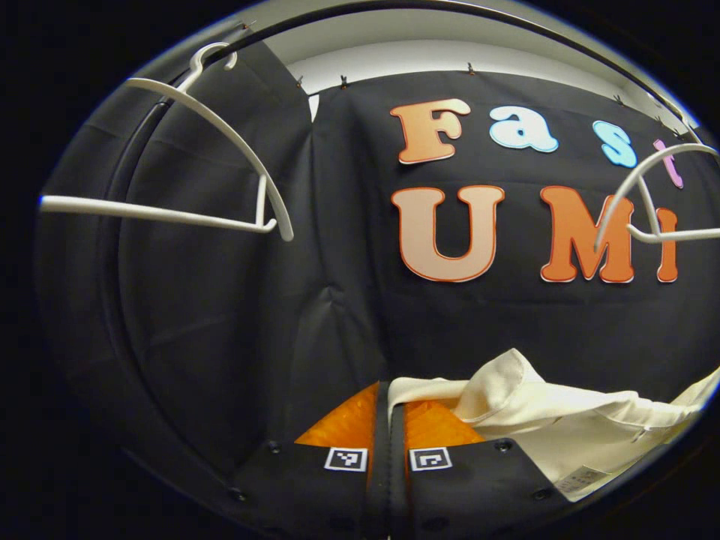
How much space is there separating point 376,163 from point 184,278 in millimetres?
671

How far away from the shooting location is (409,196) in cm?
67.6

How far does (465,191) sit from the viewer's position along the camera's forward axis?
60.1 cm

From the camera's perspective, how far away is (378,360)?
31.40 inches

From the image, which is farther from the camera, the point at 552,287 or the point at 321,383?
the point at 321,383

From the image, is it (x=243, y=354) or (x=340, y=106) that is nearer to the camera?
(x=243, y=354)

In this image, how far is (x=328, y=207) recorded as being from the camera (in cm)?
77.5

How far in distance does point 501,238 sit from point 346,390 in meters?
0.752

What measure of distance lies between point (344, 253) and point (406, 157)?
1.337 ft

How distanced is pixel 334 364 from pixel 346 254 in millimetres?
410

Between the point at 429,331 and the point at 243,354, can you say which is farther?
the point at 429,331

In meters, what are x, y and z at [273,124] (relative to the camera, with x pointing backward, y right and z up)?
(-0.589, -0.290, 0.513)

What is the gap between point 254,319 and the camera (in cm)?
52.4

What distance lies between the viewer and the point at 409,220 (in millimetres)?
684

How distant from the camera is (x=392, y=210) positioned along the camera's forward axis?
0.710 m

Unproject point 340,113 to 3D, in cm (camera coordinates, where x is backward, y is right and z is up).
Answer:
(-78.8, -10.3, 72.7)

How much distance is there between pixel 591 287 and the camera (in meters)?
0.431
